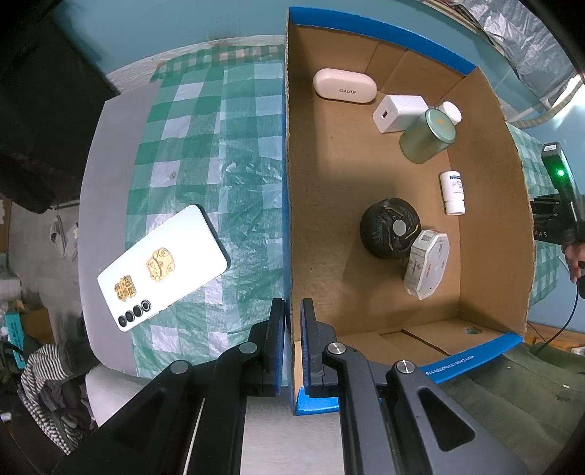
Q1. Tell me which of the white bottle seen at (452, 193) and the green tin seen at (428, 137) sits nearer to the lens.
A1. the green tin

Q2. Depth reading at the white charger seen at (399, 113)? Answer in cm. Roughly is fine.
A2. 18cm

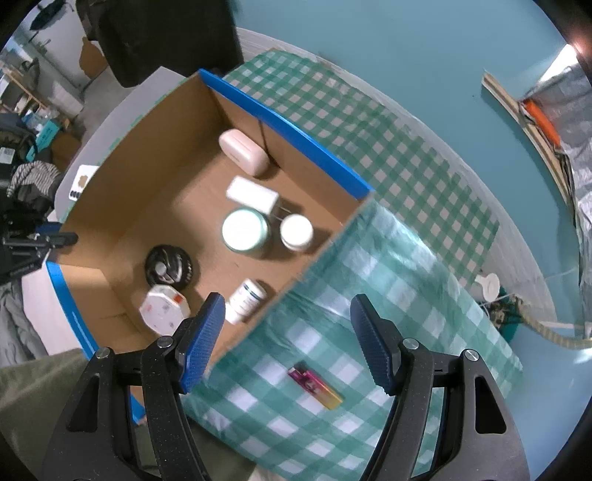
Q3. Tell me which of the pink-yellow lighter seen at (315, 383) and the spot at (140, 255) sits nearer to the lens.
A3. the pink-yellow lighter seen at (315, 383)

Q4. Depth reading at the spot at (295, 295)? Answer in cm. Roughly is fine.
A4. 25cm

